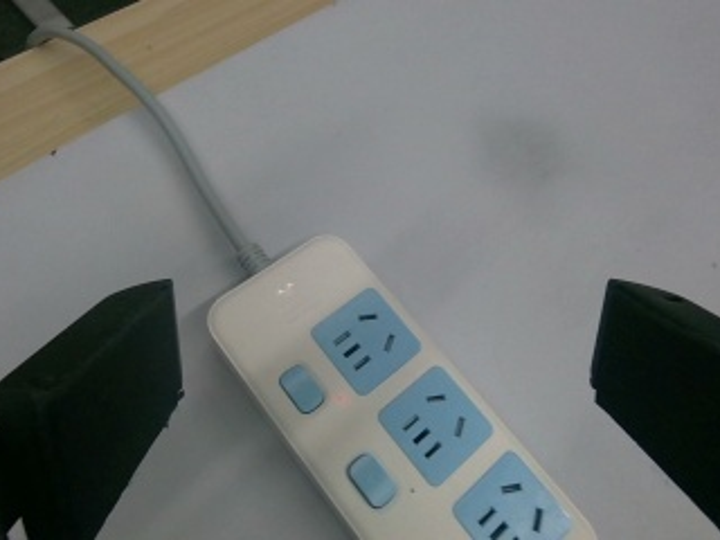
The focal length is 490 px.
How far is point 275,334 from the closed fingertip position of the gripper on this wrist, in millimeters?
91

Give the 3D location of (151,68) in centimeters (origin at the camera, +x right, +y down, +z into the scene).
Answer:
(-13.1, -12.7, 30.1)

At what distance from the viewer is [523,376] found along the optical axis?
0.770 feet

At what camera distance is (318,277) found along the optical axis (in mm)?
207

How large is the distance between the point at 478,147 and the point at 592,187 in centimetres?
7.1

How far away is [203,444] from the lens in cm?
20.2

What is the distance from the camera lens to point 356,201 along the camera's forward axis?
260mm

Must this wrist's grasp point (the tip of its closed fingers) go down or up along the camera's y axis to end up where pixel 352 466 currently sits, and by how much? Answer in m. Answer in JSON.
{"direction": "down", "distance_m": 0.064}

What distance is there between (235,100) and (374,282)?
0.144 m

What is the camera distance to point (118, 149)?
0.822 feet

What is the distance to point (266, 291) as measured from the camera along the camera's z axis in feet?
0.660

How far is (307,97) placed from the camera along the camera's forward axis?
0.930 ft

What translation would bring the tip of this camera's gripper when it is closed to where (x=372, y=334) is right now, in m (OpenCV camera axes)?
(0.000, 0.019, 0.086)

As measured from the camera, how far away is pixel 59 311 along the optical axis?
21.3 cm

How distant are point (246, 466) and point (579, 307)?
180 mm

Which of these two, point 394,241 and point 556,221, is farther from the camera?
point 556,221

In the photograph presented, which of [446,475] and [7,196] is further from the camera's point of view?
[7,196]

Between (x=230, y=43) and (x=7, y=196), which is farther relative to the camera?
(x=230, y=43)

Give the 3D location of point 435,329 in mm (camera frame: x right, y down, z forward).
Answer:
(36, 29, 238)

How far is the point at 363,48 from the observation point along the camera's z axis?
12.06 inches

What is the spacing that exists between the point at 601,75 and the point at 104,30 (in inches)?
12.91

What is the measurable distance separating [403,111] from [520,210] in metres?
0.089

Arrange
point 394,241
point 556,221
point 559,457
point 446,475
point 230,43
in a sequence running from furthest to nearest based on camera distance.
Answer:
1. point 230,43
2. point 556,221
3. point 394,241
4. point 559,457
5. point 446,475

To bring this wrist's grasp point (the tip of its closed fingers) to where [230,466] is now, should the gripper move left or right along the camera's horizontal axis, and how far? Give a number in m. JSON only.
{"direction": "left", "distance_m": 0.059}

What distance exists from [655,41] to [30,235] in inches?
16.23

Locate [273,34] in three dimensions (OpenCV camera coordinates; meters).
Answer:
(-0.054, -0.146, 0.300)

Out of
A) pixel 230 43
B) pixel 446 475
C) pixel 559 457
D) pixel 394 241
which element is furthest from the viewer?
pixel 230 43
